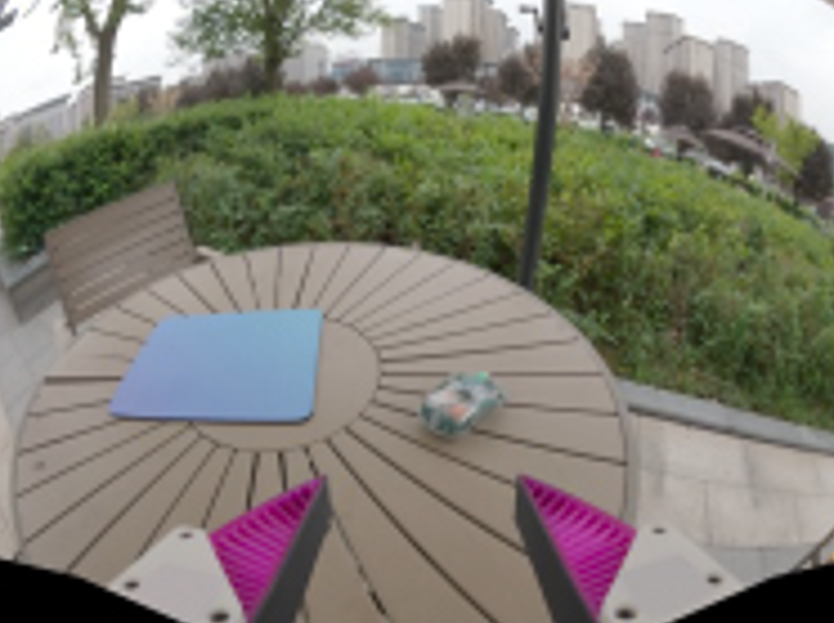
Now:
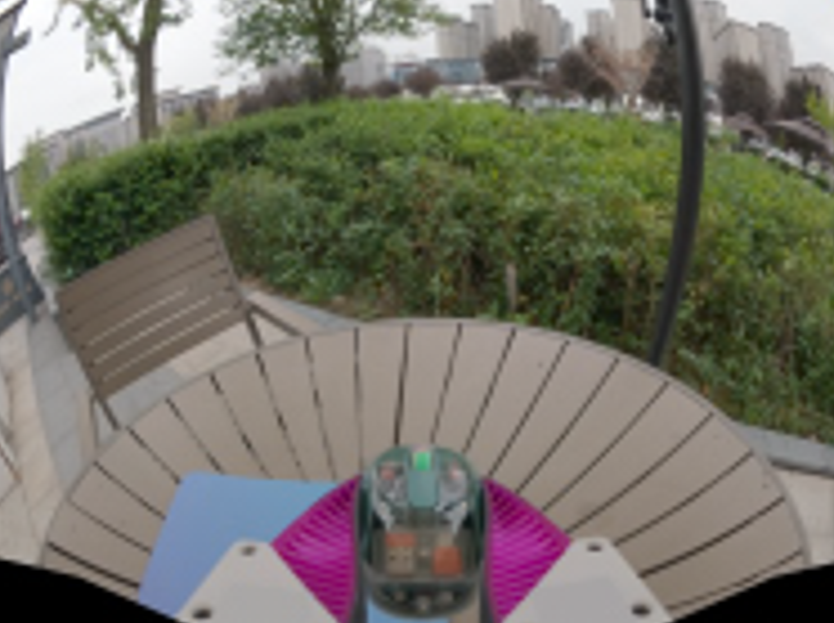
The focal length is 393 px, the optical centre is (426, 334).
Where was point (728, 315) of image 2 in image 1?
[617, 288]
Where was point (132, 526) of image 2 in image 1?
[120, 353]
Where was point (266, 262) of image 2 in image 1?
[202, 239]
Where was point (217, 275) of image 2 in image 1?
[174, 230]
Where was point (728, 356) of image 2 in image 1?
[617, 324]
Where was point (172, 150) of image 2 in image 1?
[123, 134]
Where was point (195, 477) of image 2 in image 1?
[170, 321]
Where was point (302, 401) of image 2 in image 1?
[243, 283]
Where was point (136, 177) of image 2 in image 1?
[90, 158]
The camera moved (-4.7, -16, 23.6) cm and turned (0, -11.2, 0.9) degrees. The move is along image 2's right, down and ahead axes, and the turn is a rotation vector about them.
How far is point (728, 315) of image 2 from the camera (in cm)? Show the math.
Match in image 1: (617, 288)
Lens distortion: too large to triangulate
Estimated depth: about 123.3 cm
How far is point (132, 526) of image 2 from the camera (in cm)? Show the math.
Match in image 1: (120, 353)
Lens distortion: too large to triangulate
Estimated depth: about 26.8 cm
